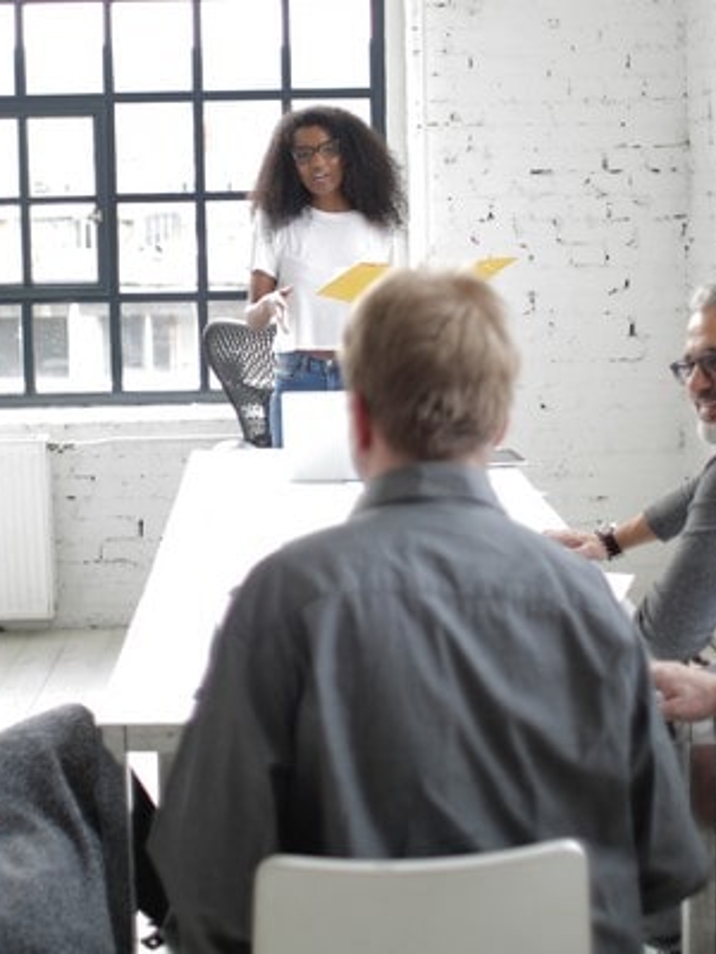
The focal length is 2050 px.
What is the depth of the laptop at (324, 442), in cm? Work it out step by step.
Edges: (318, 391), (318, 482)
True size ≈ 19.7 cm
Size in the image = 482 − 391 = 91 px
Distance = focal length × true size ÷ size in the image = 2050 × 19.7 ÷ 91 = 443.8 cm
